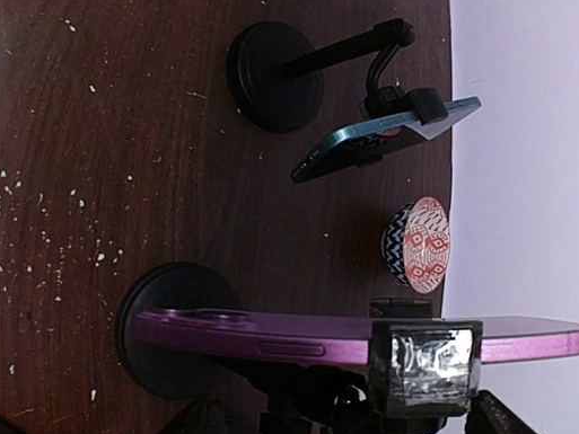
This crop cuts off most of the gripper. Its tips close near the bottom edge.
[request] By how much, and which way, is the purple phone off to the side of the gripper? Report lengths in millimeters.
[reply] left 34 mm
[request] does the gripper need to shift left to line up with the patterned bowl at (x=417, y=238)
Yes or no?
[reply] no
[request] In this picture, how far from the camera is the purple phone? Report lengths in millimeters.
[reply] around 97 mm
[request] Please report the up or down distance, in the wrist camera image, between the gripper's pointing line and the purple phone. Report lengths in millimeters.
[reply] up 18 mm
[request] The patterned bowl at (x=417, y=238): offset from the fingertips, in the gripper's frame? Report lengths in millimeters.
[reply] right 103 mm, then down 151 mm, then forward 388 mm
